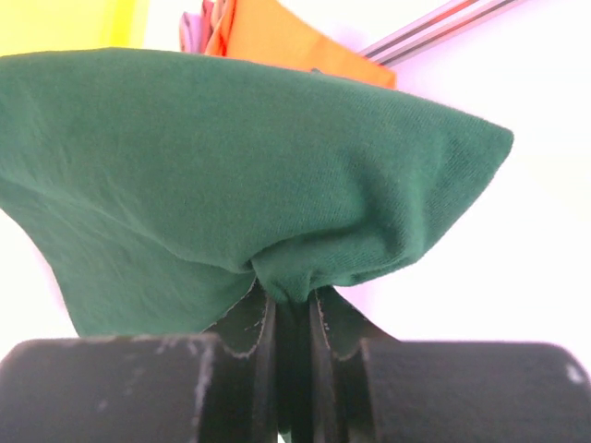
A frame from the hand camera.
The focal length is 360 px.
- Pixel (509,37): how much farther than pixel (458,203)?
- 31.9cm.
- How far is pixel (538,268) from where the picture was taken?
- 37.5cm.
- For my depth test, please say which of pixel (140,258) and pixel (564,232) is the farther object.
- Pixel (564,232).
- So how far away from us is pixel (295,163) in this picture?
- 9.4cm.
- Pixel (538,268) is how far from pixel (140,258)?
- 39.1cm.
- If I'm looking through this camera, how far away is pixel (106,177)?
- 12.3cm.
